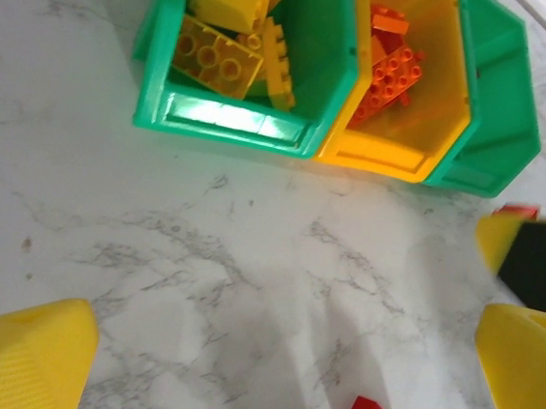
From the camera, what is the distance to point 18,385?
7.1cm

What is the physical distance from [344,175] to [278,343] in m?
0.146

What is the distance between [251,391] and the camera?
0.249 m

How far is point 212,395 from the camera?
235mm

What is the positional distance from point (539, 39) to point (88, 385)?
2.483 feet

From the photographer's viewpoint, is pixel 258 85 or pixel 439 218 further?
pixel 439 218

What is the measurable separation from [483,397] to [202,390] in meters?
0.307

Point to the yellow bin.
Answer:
(390, 157)

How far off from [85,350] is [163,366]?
144mm

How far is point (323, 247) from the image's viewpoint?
299 mm

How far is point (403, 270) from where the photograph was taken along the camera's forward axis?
1.125 feet

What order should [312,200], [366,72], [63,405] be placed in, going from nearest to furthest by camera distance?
[63,405], [366,72], [312,200]

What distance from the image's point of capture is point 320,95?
0.247 m

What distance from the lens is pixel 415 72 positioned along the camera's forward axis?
0.312 metres

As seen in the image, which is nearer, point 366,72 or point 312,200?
point 366,72

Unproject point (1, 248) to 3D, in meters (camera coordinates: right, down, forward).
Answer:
(-0.136, 0.022, 0.191)

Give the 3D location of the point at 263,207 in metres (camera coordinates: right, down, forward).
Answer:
(-0.007, 0.002, 0.275)

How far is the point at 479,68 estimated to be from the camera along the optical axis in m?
0.408
